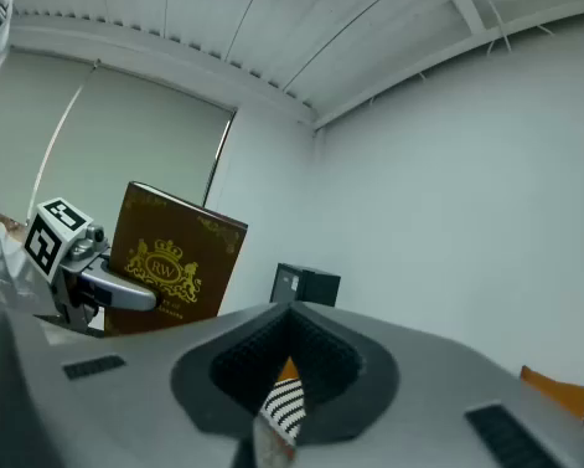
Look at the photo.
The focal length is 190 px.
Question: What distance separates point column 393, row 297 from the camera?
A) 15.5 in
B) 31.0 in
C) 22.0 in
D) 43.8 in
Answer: D

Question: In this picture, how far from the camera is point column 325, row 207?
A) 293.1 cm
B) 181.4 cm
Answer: B

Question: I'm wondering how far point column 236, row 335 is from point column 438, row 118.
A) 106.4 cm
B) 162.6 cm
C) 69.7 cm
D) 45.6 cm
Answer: B

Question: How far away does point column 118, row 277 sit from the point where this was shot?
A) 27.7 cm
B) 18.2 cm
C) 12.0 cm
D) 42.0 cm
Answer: B

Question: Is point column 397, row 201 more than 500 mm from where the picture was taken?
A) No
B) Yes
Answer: B

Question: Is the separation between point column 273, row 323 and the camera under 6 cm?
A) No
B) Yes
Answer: A

